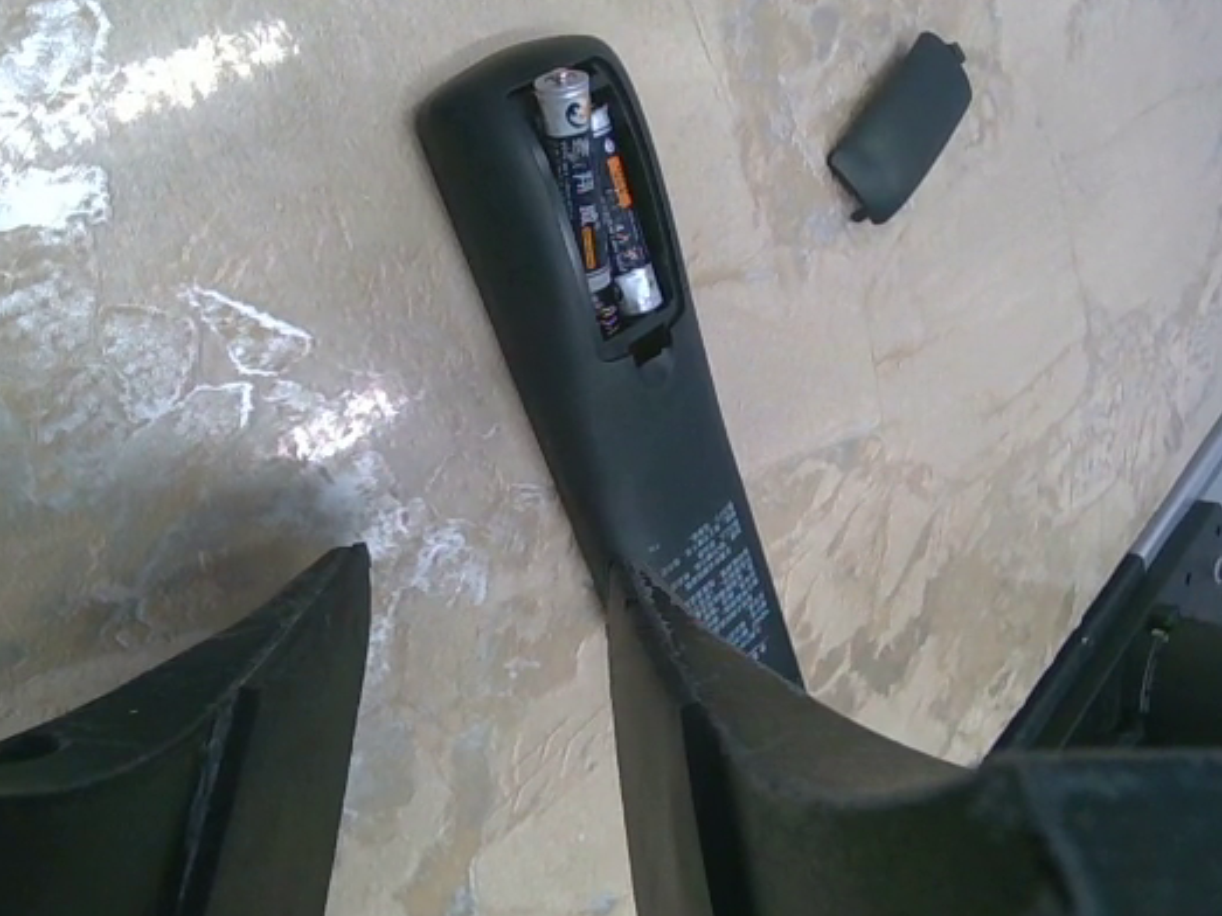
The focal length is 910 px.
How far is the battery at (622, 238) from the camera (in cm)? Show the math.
Physical span ≈ 3.9 cm
Endpoints: (591, 129), (644, 311)
Apparent span = √((644 - 591)² + (311 - 129)²) = 190 px
Distance from the camera = focal length · physical span / apparent span = 910 · 3.9 / 190 = 18.7 cm
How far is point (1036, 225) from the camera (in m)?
0.333
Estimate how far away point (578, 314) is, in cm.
18.3
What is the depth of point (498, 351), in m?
0.194
